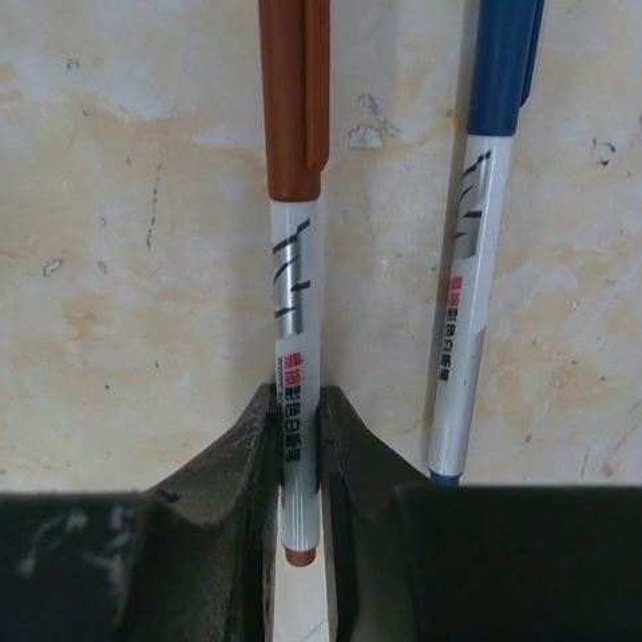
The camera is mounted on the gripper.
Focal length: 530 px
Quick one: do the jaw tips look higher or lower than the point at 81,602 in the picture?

Higher

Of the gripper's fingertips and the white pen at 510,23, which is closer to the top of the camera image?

The white pen at 510,23

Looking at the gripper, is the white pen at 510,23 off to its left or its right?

Right

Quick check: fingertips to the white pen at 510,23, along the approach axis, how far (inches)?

Around 1.4 inches

